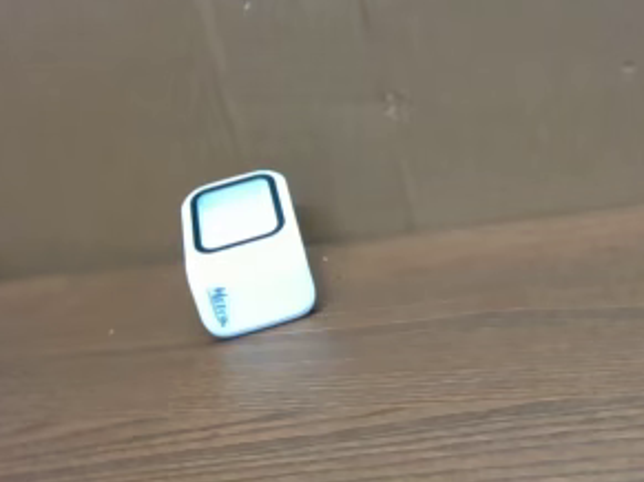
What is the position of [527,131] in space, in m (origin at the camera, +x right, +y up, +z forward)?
(0.171, 0.091, 0.588)

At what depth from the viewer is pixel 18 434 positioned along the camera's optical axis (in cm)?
51.3

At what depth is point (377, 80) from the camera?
0.609 m

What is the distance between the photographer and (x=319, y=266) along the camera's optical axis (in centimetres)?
64.0

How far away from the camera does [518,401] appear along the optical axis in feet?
1.303

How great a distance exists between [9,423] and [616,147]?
0.511m

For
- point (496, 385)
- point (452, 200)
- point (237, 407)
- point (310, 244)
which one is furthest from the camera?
point (310, 244)

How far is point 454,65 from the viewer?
58.3 cm

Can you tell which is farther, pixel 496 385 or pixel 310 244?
pixel 310 244

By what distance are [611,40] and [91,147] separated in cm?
49.1

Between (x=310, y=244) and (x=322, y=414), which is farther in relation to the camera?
(x=310, y=244)

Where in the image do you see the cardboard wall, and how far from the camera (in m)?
(561, 9), 0.540 m

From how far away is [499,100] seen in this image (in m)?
0.585

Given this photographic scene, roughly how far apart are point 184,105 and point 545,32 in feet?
1.070

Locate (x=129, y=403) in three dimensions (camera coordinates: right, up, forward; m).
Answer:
(-0.134, -0.115, 0.510)

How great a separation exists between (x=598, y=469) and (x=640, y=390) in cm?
6.6

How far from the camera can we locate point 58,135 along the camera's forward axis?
739mm

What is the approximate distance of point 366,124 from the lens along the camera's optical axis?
0.631m
